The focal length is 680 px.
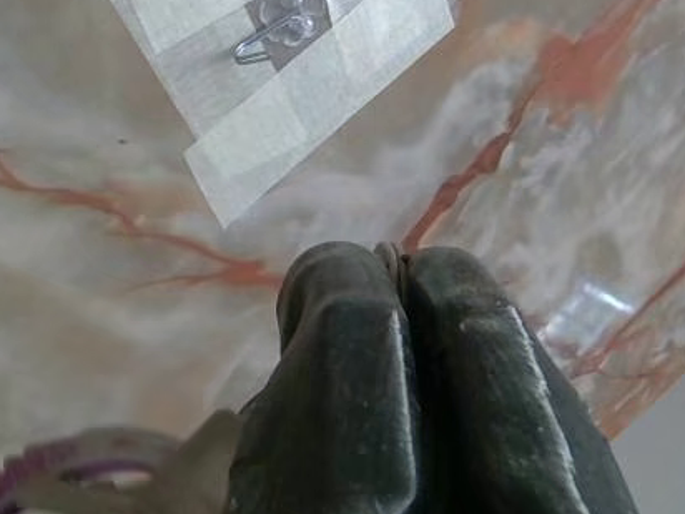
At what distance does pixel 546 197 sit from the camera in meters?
0.366

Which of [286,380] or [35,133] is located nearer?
[286,380]

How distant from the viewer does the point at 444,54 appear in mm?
270

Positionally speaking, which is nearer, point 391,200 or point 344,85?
point 344,85

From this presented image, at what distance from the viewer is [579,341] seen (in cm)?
48.6

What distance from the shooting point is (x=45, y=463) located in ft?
0.801

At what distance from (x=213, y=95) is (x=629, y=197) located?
29.7 centimetres

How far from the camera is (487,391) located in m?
0.063

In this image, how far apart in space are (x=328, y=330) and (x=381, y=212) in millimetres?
232

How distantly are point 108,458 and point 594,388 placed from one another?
16.16 inches

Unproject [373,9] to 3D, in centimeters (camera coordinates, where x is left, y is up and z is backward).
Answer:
(-1.1, 8.9, -23.9)

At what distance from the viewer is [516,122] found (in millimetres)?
319

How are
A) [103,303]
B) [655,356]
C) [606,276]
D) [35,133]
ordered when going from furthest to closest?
[655,356]
[606,276]
[103,303]
[35,133]

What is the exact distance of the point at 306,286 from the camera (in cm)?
8.1

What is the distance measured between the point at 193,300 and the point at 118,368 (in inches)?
1.41

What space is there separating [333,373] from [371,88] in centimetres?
20.9

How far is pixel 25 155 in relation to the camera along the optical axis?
194 mm

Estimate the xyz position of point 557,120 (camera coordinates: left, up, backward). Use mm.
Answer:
(-108, 69, -337)

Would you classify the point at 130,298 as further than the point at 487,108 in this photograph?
No

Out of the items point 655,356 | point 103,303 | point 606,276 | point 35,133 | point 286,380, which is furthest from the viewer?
point 655,356

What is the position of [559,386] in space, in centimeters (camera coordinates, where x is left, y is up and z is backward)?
(-2.1, -1.2, -6.5)

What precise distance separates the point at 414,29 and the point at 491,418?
219mm

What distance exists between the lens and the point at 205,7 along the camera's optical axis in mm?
204
